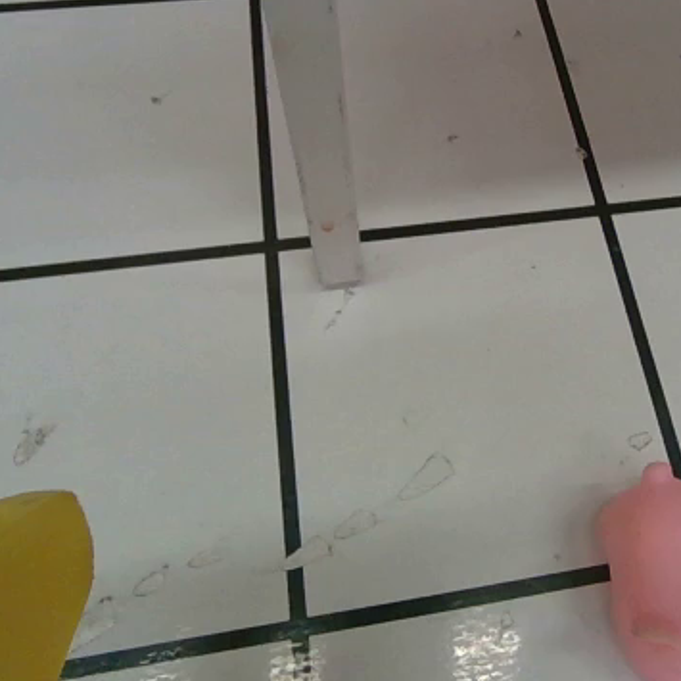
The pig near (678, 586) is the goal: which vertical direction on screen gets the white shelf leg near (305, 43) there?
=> down
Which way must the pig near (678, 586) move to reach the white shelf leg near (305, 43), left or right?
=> left
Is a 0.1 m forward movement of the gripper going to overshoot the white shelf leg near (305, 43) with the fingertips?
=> Yes
